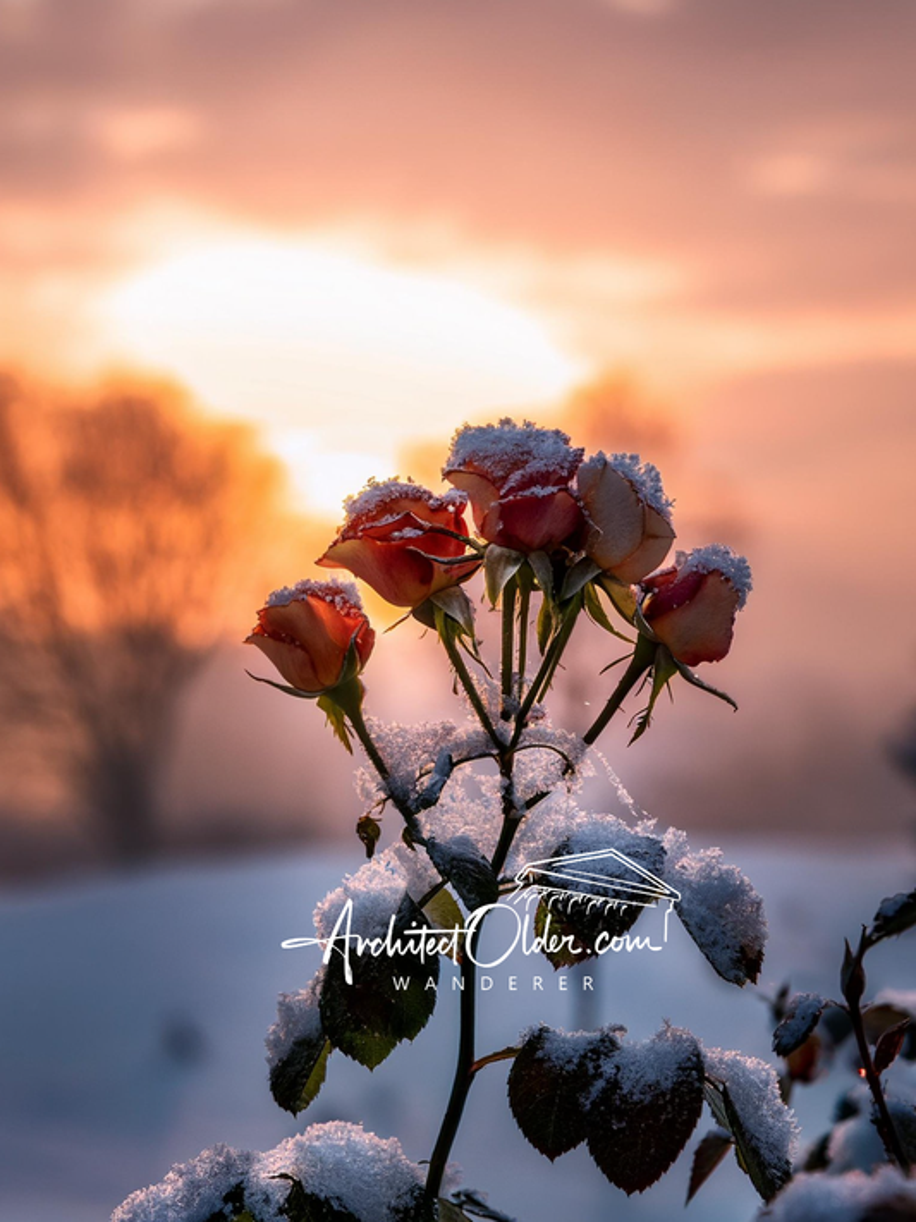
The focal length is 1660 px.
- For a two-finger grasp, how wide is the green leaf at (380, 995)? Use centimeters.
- I'd put it at 3.3cm.
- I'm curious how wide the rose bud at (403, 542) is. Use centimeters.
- I'd put it at 4.2cm.
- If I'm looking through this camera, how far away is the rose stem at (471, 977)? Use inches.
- 19.0in from the camera.
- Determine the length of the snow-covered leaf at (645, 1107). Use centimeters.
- It measures roughly 4.5cm.
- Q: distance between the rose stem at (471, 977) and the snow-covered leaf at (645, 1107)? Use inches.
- Looks like 2.6in.
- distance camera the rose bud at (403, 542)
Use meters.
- Looks like 0.479m.
